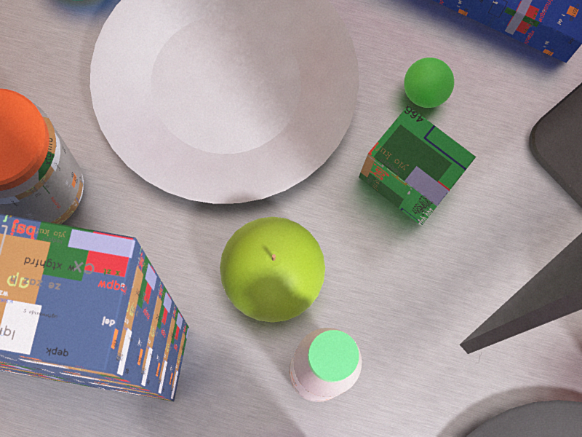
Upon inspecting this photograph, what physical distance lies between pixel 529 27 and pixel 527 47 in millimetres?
27

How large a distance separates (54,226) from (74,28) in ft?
1.27

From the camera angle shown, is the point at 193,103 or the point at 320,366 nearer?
the point at 320,366

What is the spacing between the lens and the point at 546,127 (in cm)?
67.8

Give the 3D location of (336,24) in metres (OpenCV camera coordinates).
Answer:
(0.037, -0.158, 0.683)

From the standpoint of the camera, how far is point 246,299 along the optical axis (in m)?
0.59

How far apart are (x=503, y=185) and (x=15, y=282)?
43.9cm

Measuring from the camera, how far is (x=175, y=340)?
56.2 cm

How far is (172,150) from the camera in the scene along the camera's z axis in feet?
2.17

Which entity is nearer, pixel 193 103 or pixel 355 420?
pixel 355 420

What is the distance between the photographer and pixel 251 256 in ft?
1.91

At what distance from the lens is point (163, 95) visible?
2.223 feet

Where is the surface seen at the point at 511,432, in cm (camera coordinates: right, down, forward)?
(16.1, 15.5, 61.2)

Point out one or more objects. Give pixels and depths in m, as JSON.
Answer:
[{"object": "box", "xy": [415, 165], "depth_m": 0.612}, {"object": "ball", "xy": [428, 82], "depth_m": 0.653}, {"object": "plate", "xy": [224, 92], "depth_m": 0.680}, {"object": "bottle", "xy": [324, 365], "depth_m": 0.499}]

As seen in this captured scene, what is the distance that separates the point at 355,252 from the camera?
2.151 feet

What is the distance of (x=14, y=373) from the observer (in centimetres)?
62.2

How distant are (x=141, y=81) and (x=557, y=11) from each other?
1.111ft

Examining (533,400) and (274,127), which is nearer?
(533,400)
